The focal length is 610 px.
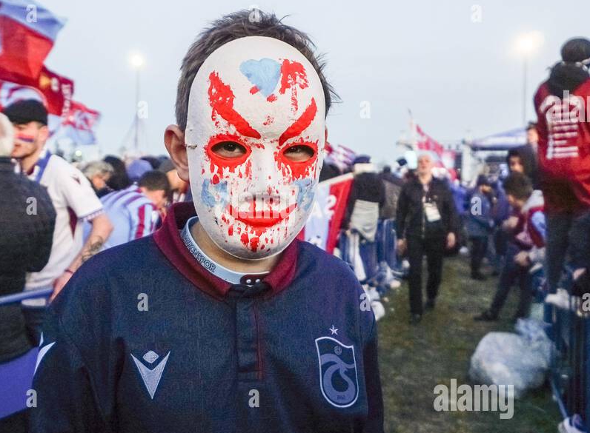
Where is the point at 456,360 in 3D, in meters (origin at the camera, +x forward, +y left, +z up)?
(6.59, -1.73, -1.55)

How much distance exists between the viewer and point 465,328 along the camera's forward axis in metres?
8.04

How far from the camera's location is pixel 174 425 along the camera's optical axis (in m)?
1.23

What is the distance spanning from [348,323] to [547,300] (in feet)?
15.0

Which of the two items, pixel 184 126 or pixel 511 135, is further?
pixel 511 135

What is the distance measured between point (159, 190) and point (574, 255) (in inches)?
113

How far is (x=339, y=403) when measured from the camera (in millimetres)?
1355

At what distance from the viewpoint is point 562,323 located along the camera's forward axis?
18.5 ft

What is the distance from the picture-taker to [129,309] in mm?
1282

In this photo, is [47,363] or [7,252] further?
[7,252]

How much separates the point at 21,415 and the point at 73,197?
1.33 m

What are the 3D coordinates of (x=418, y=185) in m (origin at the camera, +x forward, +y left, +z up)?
(8.59, -1.70, 0.42)

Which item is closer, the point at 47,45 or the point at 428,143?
the point at 47,45

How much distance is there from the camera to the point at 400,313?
29.9 ft

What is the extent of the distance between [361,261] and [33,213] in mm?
6600

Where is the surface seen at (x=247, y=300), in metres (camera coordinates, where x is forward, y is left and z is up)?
(1.33, 0.10, -0.19)

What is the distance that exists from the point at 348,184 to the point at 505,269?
9.92ft

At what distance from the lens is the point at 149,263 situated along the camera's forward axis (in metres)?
1.35

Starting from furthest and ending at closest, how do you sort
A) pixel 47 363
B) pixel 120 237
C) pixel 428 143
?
pixel 428 143, pixel 120 237, pixel 47 363

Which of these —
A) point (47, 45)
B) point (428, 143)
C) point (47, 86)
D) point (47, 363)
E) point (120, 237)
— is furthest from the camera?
point (428, 143)

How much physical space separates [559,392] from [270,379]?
475cm

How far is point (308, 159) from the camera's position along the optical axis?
4.74ft

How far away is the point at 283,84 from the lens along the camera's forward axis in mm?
1383
